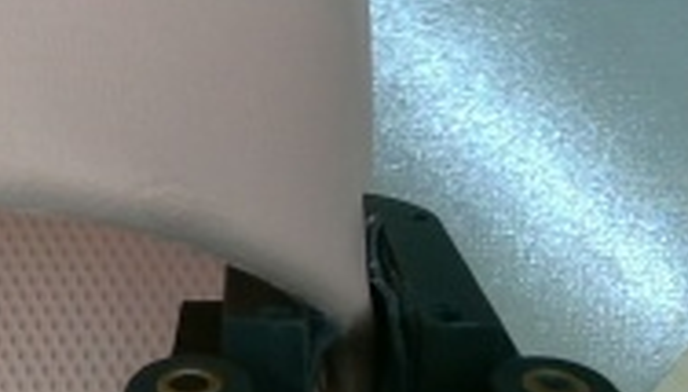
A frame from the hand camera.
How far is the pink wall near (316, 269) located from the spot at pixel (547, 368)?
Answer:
Around 0.027 metres.
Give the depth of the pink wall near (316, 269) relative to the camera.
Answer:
Around 0.090 metres.
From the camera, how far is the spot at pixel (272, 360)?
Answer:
Around 0.083 metres.
